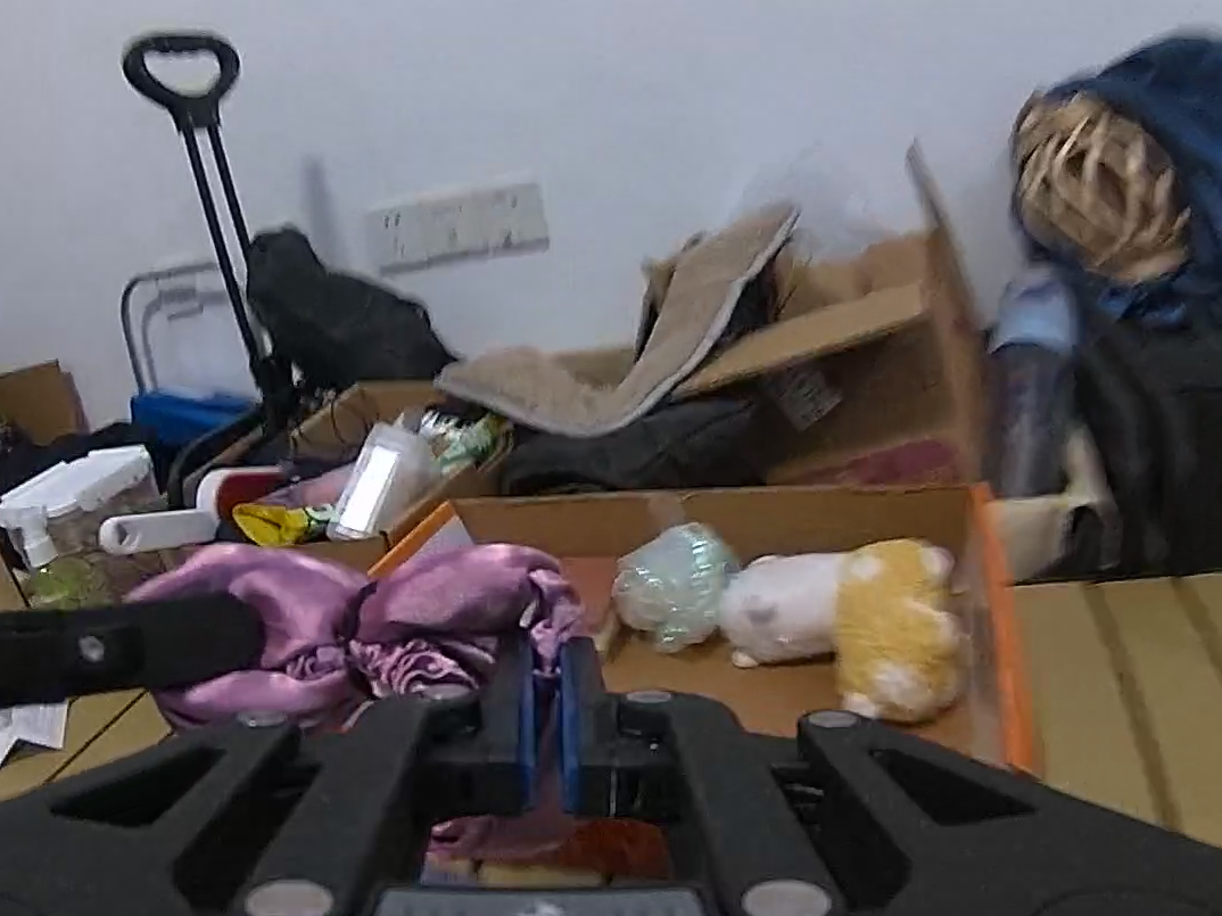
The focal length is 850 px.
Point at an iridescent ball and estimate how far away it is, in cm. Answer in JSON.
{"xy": [673, 580], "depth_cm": 43.1}
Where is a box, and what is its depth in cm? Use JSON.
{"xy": [991, 603], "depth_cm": 31.7}
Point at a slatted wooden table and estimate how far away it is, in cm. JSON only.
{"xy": [1202, 683], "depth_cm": 31.0}
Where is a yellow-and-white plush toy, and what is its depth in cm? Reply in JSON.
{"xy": [849, 626], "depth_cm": 36.3}
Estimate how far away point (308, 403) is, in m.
0.909
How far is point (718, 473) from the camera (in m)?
0.533
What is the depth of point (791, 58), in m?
0.865
